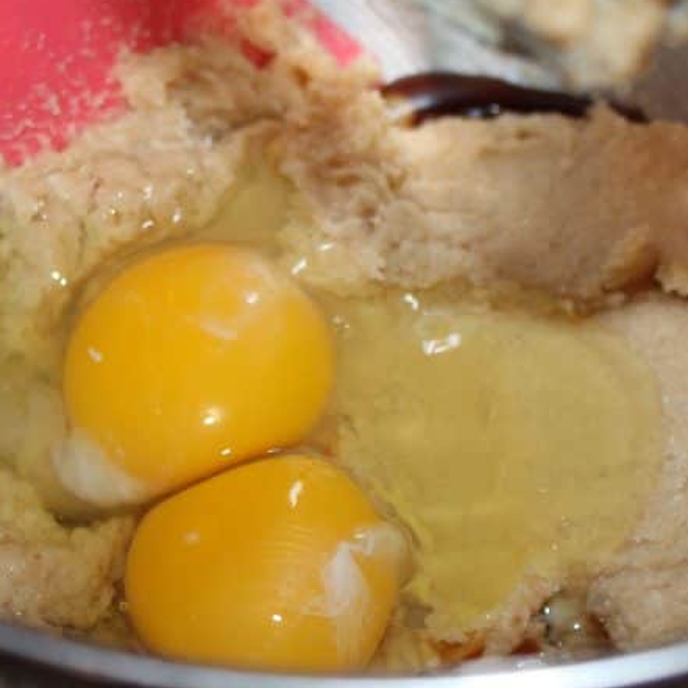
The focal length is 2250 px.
Now determine: the dark brown liquid located at [487, 100] or the egg yolk located at [267, 570], which is farther from the camera? Tell me briefly.
The dark brown liquid is deeper.
From this photo, how wide is the egg yolk located at [267, 570]? Tell me briefly.
Around 4 cm across.
Measure the dark brown liquid located at [487, 100] for me, longest side. Tell me briefly.
around 4 cm
